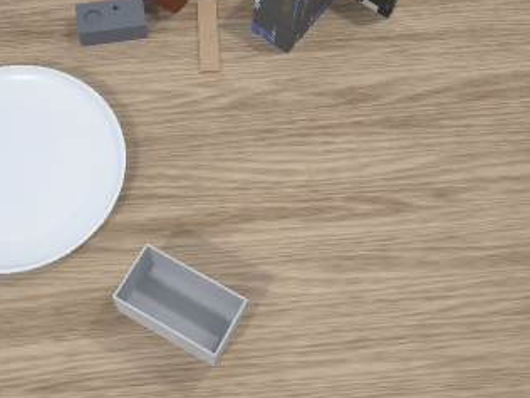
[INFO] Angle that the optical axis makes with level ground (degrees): 67 degrees
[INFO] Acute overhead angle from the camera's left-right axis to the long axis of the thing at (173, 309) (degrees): 28 degrees
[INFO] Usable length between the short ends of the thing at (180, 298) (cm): 9.7 centimetres
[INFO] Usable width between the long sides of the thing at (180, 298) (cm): 5.2 centimetres
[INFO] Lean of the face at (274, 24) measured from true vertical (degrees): 0 degrees
